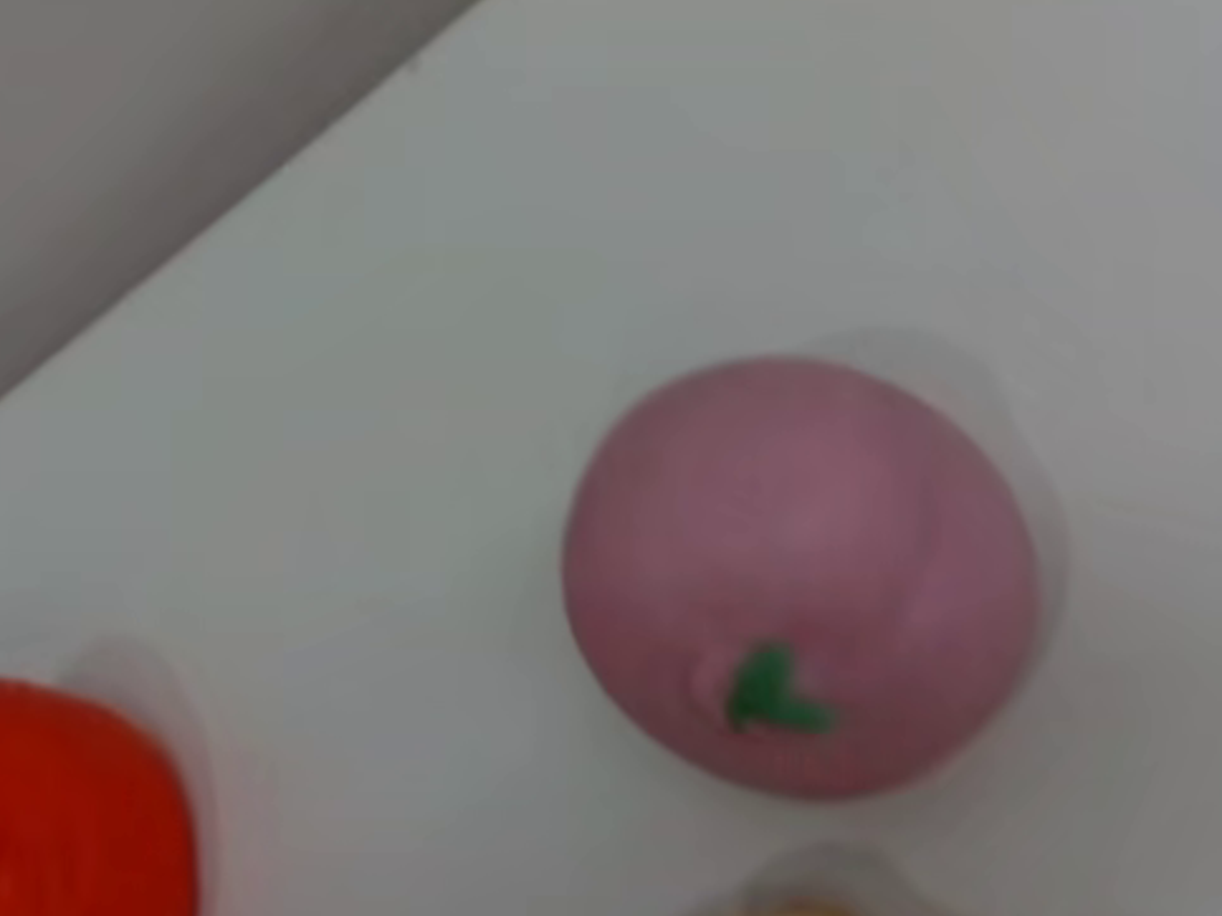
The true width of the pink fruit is 6.6 centimetres.
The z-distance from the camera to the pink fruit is 20.2 centimetres.
